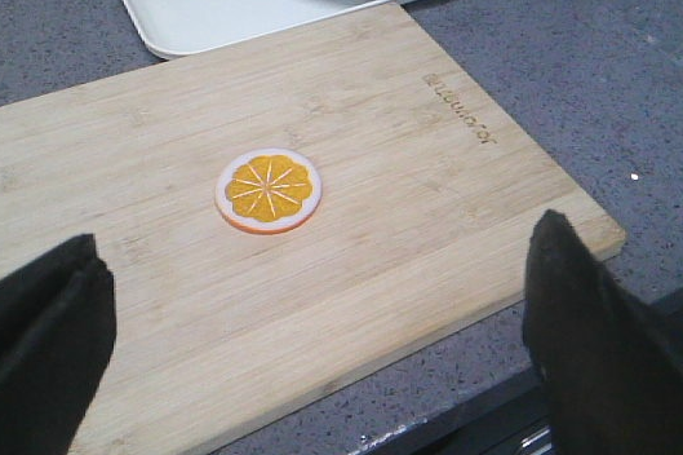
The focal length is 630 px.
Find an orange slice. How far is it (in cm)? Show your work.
Position in the image: (266, 194)
Edges: (216, 191), (320, 191)
Size in pixels = 320 - 216 = 104 px
Real size ~ 5.6 cm
Distance = focal length * real size / size in pixels = 630 * 5.6 / 104 = 33.9 cm
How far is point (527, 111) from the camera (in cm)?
40.9
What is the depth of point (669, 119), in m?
0.404
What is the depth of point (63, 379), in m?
0.086
